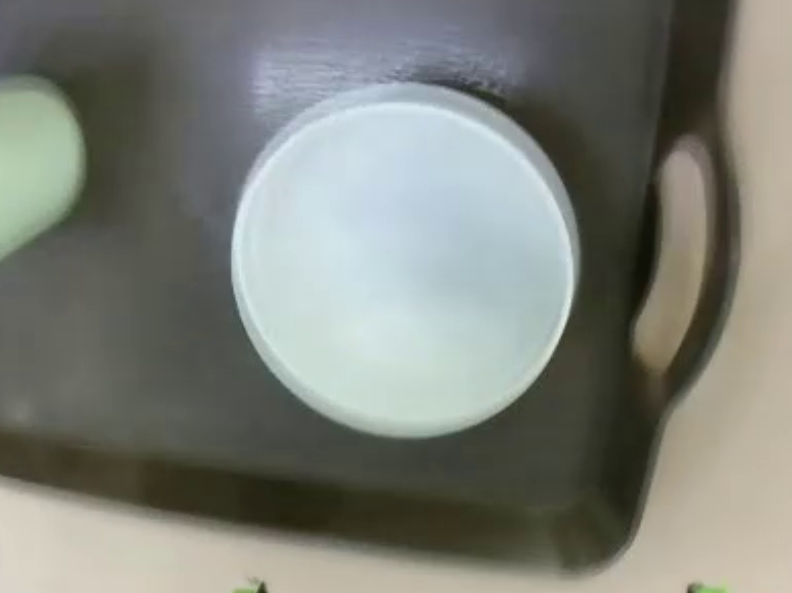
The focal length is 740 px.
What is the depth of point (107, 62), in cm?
26.0
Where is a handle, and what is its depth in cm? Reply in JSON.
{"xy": [676, 281], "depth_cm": 27.0}
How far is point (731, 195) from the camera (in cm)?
23.4
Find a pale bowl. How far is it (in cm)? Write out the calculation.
Location: (406, 260)
Endpoints: (232, 260), (580, 260)
Apparent size = 580 − 232 = 348 px
True size ≈ 11.5 cm
Distance = focal length × true size ÷ apparent size = 740 × 11.5 ÷ 348 = 24.5 cm
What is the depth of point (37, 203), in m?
0.259
